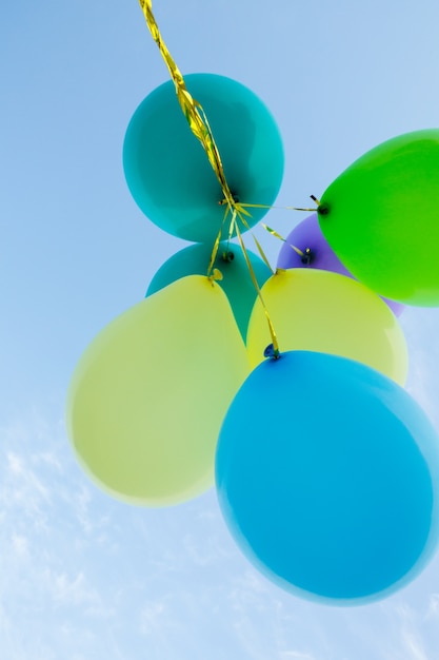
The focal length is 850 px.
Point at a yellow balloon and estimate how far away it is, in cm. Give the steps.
Pixel: (158, 393)
Endpoints: (118, 497), (202, 277)
Apparent span = sqrt((202 - 118)^2 + (497 - 277)^2) = 235 px
True span ≈ 30.7 cm
Depth = focal length * true span / apparent span = 850 * 30.7 / 235 = 111.0 cm
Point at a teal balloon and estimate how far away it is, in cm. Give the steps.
Pixel: (186, 162)
Endpoints: (136, 200), (268, 112)
Apparent span = sqrt((268 - 136)^2 + (200 - 112)^2) = 159 px
True span ≈ 24.3 cm
Depth = focal length * true span / apparent span = 850 * 24.3 / 159 = 129.9 cm
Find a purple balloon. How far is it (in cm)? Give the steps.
Pixel: (316, 253)
Endpoints: (287, 235), (401, 310)
Apparent span = sqrt((401 - 287)^2 + (310 - 235)^2) = 136 px
True span ≈ 23.1 cm
Depth = focal length * true span / apparent span = 850 * 23.1 / 136 = 144.4 cm
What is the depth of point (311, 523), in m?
0.936
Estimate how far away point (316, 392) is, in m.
0.981
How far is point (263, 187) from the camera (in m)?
1.318
